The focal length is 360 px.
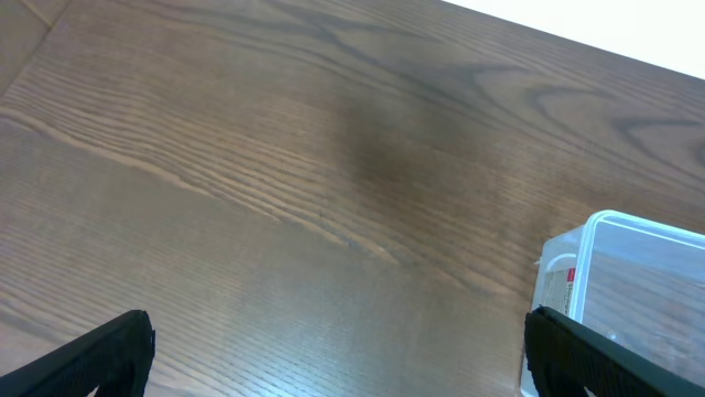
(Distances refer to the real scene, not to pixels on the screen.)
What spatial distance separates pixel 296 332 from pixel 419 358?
4.98 inches

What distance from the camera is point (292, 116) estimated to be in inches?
16.87

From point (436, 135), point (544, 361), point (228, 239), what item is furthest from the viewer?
point (436, 135)

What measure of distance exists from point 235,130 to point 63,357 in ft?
1.256

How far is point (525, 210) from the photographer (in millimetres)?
401

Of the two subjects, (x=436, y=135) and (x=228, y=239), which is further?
(x=436, y=135)

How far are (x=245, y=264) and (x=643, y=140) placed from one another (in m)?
0.487

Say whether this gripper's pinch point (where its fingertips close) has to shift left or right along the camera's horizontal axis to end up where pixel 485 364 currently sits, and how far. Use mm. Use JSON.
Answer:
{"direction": "right", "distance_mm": 132}

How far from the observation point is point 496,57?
0.454 m

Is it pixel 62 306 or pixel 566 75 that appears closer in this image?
pixel 62 306

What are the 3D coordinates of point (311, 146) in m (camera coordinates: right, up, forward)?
(-0.051, 0.062, 0.419)

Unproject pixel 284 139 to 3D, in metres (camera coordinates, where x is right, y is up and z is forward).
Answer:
(-0.083, 0.070, 0.420)

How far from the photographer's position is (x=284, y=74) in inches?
17.47

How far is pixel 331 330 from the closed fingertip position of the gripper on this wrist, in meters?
0.289

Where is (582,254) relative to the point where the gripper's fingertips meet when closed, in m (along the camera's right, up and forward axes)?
(0.190, -0.012, 0.201)

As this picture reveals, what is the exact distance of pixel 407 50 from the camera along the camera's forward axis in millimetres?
455

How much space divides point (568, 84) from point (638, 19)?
0.093 metres

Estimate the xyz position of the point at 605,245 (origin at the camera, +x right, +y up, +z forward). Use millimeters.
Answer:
(265, -49, 376)

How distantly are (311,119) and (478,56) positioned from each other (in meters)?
0.228

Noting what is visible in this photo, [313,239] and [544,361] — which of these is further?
[313,239]

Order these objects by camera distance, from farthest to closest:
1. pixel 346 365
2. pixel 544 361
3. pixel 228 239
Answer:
pixel 228 239
pixel 346 365
pixel 544 361

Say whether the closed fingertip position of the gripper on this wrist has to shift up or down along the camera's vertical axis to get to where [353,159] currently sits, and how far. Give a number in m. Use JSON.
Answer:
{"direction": "up", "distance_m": 0.080}

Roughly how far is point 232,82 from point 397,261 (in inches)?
11.55

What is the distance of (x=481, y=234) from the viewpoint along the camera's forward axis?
393mm

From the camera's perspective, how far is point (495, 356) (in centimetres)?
36.0

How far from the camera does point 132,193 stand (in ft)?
1.315

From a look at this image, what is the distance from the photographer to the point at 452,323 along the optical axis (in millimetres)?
368
